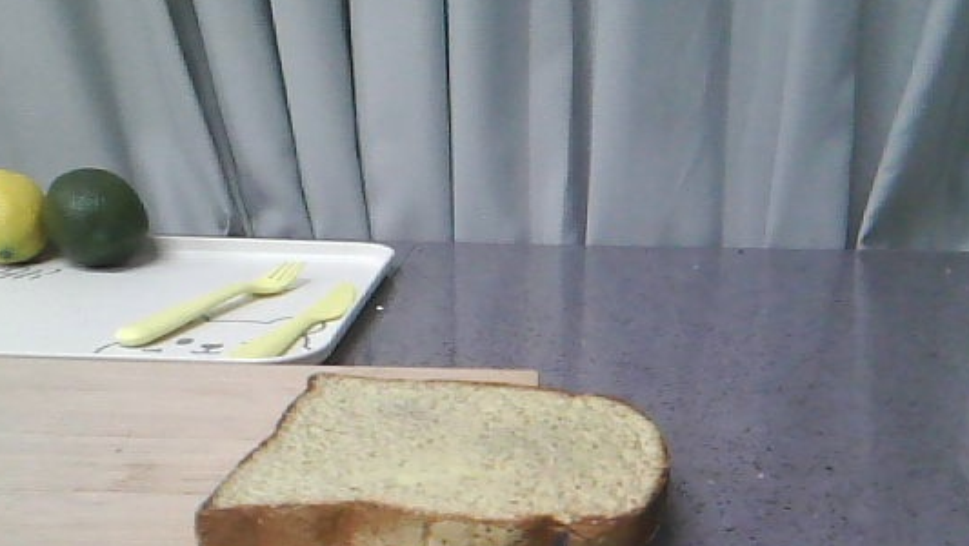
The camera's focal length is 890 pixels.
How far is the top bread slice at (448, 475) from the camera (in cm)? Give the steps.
Physical span ≈ 14.1 cm
Endpoints: (237, 466), (666, 486)
Span in pixels = sqrt((666 - 237)^2 + (486 - 466)^2) = 429 px
Distance from the camera = focal length * physical span / span in pixels = 890 * 14.1 / 429 = 29.3 cm
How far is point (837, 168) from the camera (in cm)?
71.1
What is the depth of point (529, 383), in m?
0.416
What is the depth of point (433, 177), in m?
0.746
